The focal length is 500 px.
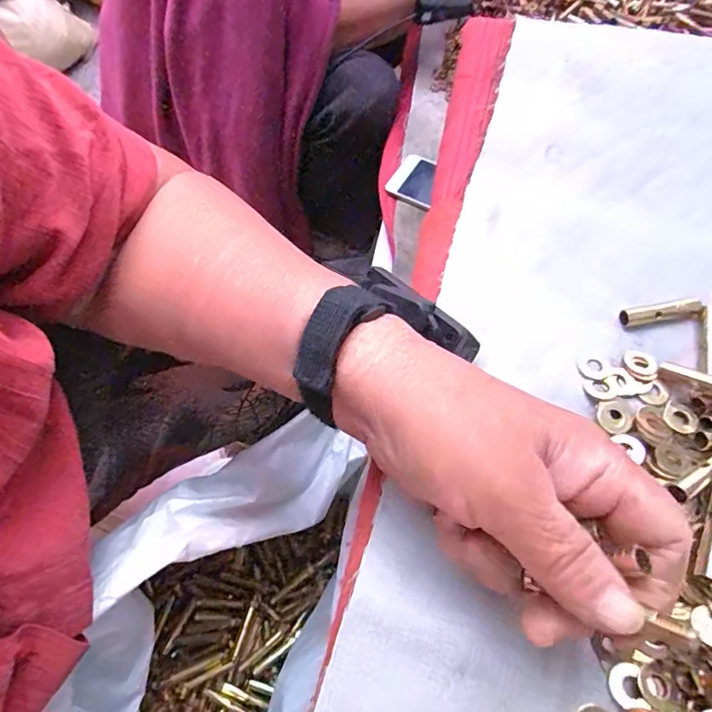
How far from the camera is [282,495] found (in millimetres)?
424

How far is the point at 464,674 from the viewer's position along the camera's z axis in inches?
8.24

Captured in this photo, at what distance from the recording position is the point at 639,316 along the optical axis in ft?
0.91

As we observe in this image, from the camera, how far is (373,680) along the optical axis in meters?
0.21

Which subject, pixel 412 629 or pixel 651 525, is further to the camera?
pixel 412 629

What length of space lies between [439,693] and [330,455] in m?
0.28

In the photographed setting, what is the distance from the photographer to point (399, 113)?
65.8 cm

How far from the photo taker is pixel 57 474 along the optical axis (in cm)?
26.0

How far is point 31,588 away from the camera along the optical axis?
0.23 metres

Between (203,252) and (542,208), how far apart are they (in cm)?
21.1

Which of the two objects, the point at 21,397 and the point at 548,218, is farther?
the point at 548,218

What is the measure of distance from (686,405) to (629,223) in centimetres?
12.9

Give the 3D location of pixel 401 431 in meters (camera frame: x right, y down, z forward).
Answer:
(0.017, 0.028, 0.185)

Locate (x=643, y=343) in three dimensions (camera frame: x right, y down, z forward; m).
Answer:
(0.158, -0.007, 0.278)

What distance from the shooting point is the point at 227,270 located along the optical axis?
25.1cm

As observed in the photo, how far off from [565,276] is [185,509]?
0.30 m

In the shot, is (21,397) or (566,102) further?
(566,102)

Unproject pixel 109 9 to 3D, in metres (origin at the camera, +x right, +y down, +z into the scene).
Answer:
(-0.363, -0.509, 0.741)

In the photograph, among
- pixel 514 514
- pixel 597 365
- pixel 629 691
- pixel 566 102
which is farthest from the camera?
pixel 566 102

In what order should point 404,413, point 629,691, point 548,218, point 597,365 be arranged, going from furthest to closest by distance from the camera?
point 548,218
point 597,365
point 629,691
point 404,413

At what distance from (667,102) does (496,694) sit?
390mm

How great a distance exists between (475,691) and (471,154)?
0.31 metres

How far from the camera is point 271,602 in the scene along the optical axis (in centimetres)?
50.5
